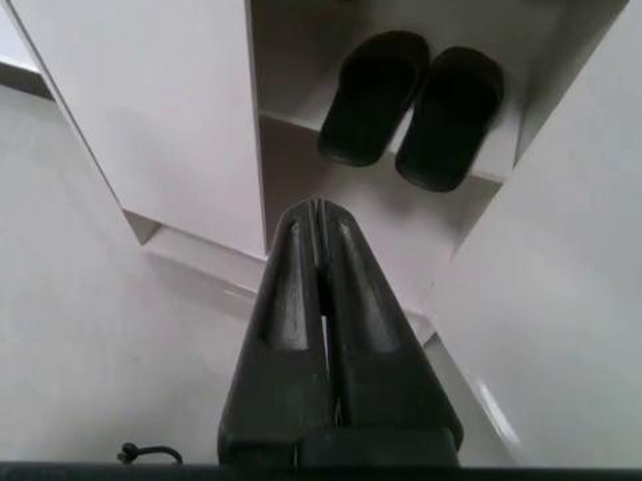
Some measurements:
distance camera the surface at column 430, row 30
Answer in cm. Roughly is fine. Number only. 46
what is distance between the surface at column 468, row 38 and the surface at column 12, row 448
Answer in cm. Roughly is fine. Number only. 83
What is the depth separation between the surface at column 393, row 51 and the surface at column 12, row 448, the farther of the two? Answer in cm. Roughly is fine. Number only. 21
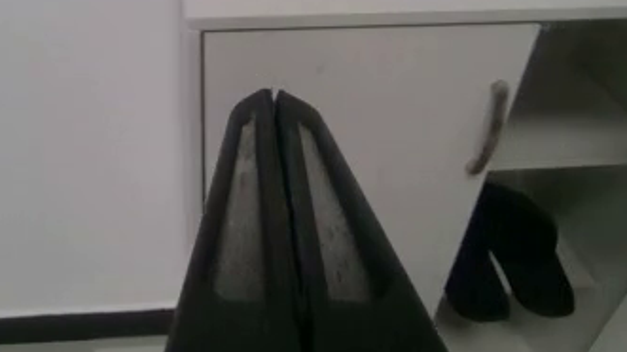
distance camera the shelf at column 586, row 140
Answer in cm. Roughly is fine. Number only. 61
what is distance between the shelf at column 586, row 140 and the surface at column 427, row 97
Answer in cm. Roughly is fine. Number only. 25
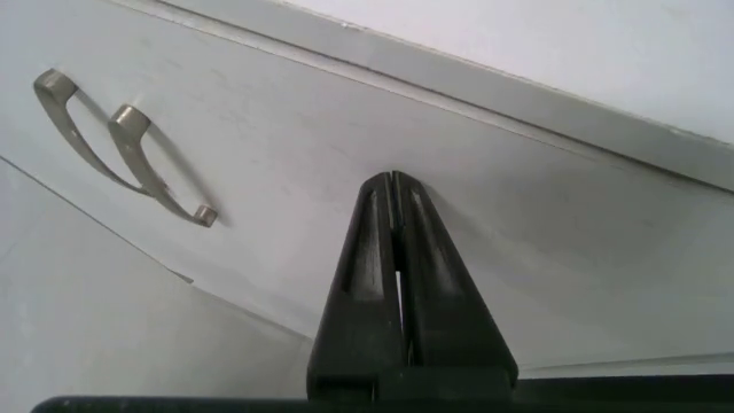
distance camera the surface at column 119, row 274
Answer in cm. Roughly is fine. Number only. 77
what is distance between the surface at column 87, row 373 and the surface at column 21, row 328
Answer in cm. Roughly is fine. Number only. 17
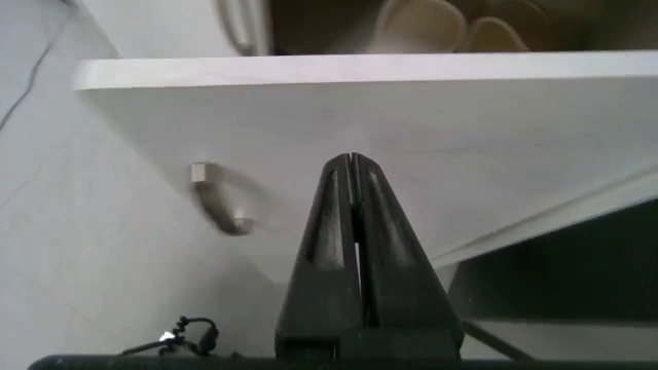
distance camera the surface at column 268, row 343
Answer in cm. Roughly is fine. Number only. 88
